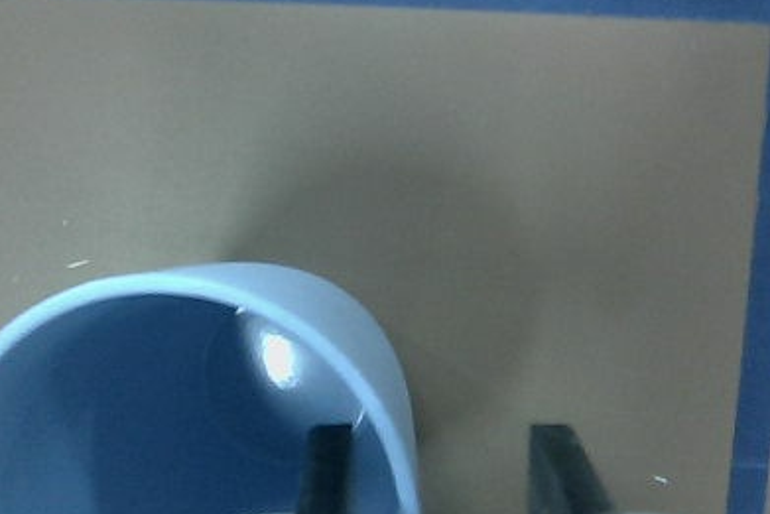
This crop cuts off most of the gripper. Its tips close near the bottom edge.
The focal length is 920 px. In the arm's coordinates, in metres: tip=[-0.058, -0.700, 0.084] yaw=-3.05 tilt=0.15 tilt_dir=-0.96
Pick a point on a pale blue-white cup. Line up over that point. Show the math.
Pale blue-white cup: pixel (132, 418)
Going straight down, the gripper lands at: (453, 391)
Gap right in the image ≈ -0.072 m
Gap up in the image ≈ 0.002 m
Image right, in the arm's axes = (cos(yaw), sin(yaw)) = (cos(-3.05), sin(-3.05)) = (-0.996, -0.091)
Image up, in the arm's axes = (-sin(yaw), cos(yaw)) = (0.091, -0.996)
Move = gap right × image right + gap up × image up = -0.072 × (-0.996, -0.091) + 0.002 × (0.091, -0.996) = (0.072, 0.005) m
Goal = tip + move = (-0.058, -0.700) + (0.072, 0.005) = (0.014, -0.695) m
Distance to move = √(0.072² + 0.005²) = 0.072 m
Lined up already (within 0.02 m)? 0.072 ≥ 0.02, so no
